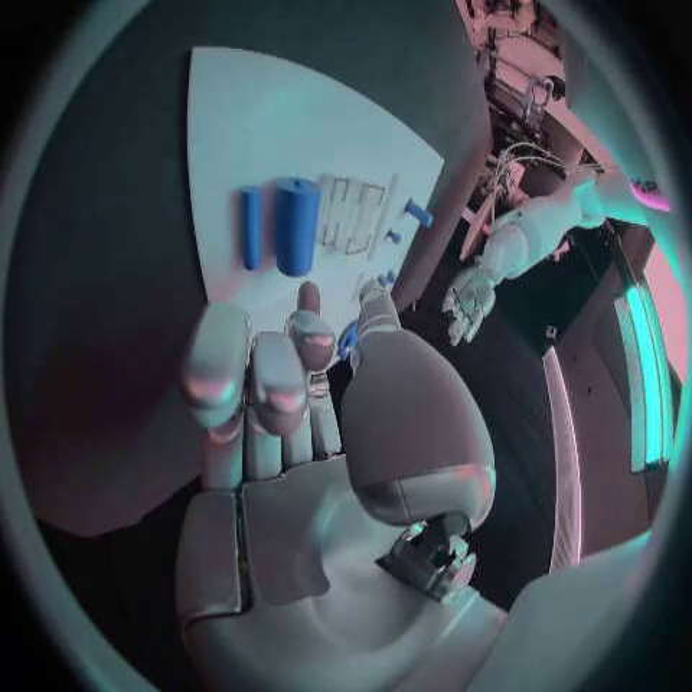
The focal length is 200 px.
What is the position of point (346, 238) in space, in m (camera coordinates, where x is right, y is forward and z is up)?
(0.005, 0.197, 0.092)

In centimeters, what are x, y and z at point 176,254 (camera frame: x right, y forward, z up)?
(-10.9, 9.6, 4.8)

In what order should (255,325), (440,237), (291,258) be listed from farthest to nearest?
(440,237) > (255,325) > (291,258)

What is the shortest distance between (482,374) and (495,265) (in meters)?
1.21

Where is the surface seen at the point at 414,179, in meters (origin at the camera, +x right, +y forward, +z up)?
(0.111, 0.246, 0.204)

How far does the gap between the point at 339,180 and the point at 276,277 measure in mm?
93

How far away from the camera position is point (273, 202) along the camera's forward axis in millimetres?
130

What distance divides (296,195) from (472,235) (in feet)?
5.99

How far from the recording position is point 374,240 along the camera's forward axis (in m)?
0.26

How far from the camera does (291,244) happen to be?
0.446 ft

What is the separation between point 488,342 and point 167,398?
207.2 cm

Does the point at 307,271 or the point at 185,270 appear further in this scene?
the point at 307,271

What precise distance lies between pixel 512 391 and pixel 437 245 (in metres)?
1.52

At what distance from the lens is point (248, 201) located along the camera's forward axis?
10.3 centimetres

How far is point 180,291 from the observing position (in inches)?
4.38

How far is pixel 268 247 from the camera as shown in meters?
0.15

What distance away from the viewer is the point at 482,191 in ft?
4.00

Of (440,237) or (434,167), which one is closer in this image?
(434,167)

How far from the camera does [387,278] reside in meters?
0.35

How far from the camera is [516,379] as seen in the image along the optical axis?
1434mm

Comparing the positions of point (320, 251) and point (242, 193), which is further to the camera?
point (320, 251)

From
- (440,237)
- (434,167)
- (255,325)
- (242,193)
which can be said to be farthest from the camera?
(440,237)
